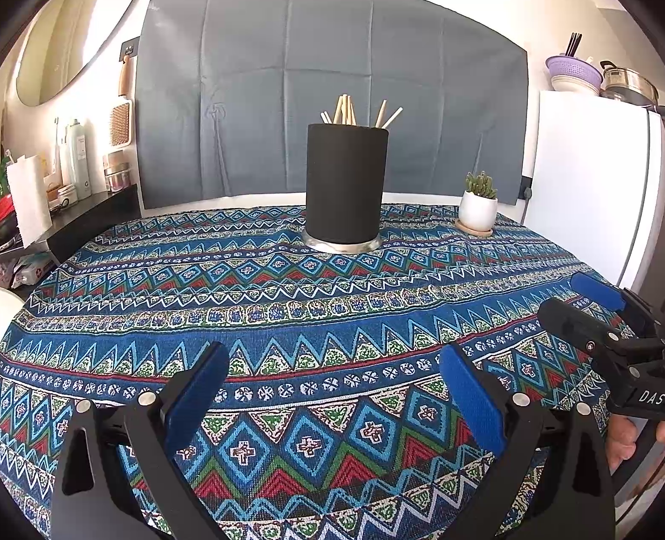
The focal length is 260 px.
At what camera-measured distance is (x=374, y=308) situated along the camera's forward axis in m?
0.24

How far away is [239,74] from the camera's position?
1.463 feet

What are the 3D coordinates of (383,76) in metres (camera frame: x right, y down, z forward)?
(0.126, -0.477, 0.506)

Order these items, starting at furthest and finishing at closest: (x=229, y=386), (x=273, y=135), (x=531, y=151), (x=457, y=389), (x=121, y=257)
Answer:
(x=531, y=151), (x=273, y=135), (x=121, y=257), (x=229, y=386), (x=457, y=389)

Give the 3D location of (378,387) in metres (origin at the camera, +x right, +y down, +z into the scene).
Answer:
(0.031, 0.079, 0.162)

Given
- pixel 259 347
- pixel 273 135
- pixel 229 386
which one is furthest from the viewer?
pixel 273 135

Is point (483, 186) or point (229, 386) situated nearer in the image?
point (229, 386)

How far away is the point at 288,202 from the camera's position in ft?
2.04

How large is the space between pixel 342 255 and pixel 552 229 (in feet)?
2.76

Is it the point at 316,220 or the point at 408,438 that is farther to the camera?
the point at 316,220

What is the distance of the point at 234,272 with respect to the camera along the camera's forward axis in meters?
0.28

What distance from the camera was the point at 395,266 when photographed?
0.32 meters

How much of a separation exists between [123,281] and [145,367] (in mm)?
163

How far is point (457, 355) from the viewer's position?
0.10 meters

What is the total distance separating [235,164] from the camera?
0.55 m

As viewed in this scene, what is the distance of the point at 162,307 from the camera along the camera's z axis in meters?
0.22

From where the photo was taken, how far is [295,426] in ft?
0.44

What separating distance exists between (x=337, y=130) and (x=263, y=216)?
23.3 centimetres

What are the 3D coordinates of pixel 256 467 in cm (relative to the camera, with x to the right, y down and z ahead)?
(-4.1, 10.5, 10.6)

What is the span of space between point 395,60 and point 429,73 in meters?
0.10

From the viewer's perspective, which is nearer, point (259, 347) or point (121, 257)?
point (259, 347)

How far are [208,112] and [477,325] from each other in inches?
25.54

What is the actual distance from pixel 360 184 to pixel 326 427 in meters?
0.27
